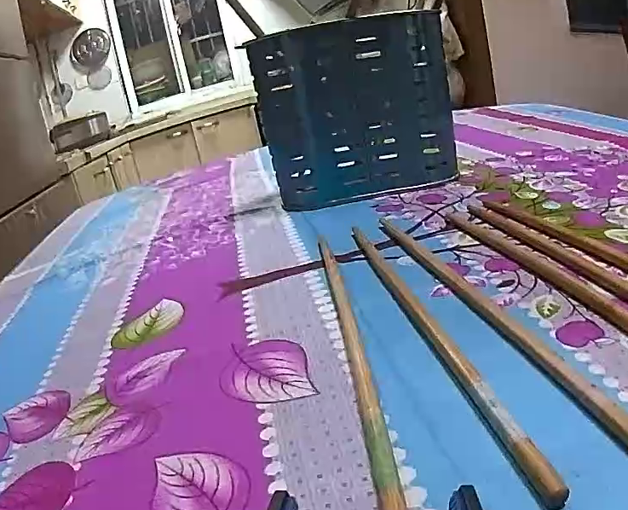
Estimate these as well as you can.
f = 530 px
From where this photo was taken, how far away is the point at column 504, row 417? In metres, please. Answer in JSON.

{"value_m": 0.143}

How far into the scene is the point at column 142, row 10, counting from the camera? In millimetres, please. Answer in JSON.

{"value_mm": 3296}

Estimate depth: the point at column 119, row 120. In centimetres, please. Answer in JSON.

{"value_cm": 335.8}

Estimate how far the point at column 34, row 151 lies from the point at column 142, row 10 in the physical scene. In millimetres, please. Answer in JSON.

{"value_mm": 2674}

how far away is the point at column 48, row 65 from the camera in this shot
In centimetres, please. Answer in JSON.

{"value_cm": 309.1}

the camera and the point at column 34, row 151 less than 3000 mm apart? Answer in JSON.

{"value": true}

